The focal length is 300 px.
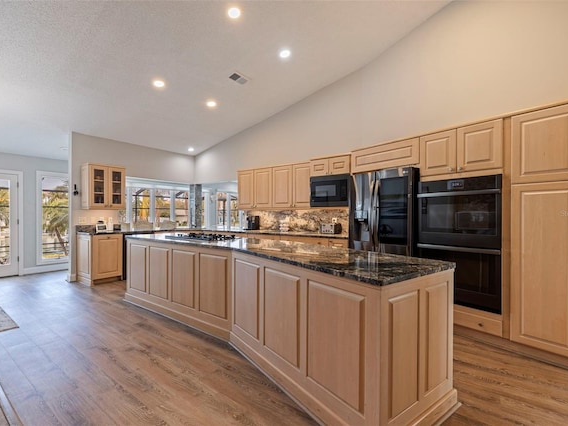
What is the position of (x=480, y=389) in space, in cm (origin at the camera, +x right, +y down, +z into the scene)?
(137, 124, 212)

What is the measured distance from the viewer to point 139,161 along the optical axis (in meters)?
6.30

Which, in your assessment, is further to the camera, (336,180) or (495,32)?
(336,180)

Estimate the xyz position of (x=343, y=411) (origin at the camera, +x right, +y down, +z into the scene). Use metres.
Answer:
(0.32, 1.08, 1.62)

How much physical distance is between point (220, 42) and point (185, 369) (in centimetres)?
337

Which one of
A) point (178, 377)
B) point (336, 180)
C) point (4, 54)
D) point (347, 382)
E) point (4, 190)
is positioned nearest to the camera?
point (347, 382)

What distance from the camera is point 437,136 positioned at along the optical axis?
3.25 meters

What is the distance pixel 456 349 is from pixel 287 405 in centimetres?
178

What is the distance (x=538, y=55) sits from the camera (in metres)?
2.94

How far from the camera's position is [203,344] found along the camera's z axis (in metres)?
2.77

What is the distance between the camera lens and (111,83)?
12.8ft

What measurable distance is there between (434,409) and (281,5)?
3582 mm

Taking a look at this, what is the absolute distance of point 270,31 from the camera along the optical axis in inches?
131

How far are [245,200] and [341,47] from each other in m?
3.21

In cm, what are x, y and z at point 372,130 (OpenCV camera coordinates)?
(130, -122, 441)

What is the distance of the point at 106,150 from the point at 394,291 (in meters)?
6.11

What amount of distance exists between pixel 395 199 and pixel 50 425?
3551 millimetres

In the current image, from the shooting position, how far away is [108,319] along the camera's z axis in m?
3.42

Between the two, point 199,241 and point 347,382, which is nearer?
point 347,382

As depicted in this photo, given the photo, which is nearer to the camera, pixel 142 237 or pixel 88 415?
pixel 88 415

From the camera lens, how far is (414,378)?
1.62 m

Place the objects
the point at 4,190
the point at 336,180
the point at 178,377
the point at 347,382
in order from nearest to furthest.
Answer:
the point at 347,382 < the point at 178,377 < the point at 336,180 < the point at 4,190

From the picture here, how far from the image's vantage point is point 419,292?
1640 mm
